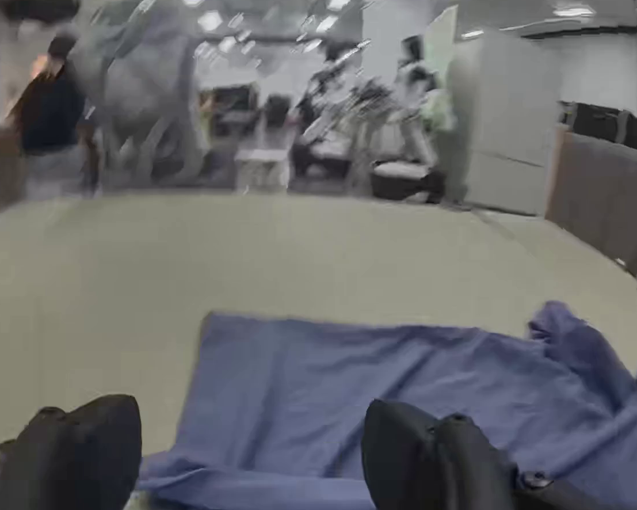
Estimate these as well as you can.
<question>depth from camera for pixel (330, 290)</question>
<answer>Approximately 0.51 m.</answer>
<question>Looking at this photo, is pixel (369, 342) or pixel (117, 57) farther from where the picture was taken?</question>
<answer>Pixel (117, 57).</answer>
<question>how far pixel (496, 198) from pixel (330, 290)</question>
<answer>Approximately 3.14 m.</answer>
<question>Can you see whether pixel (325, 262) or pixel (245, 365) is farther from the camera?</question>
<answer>Pixel (325, 262).</answer>
